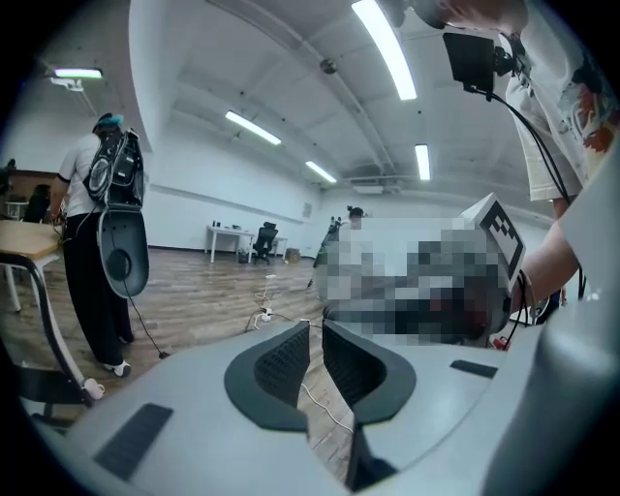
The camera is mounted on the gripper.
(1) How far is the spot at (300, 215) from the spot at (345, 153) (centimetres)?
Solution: 281.4
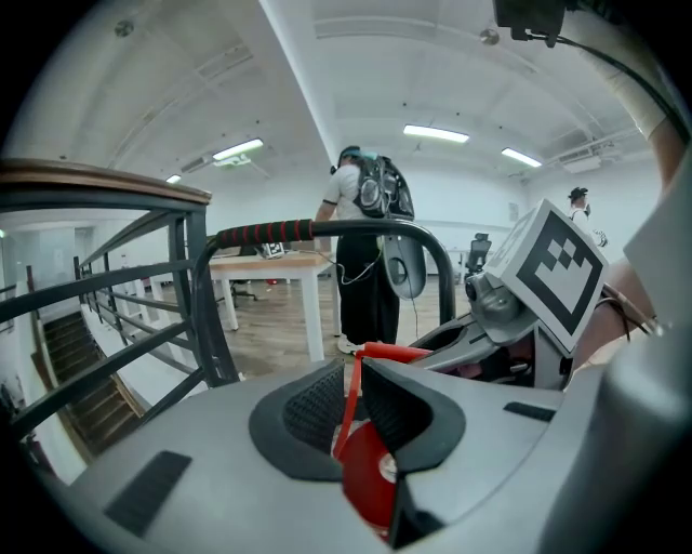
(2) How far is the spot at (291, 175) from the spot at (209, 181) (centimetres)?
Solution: 274.7
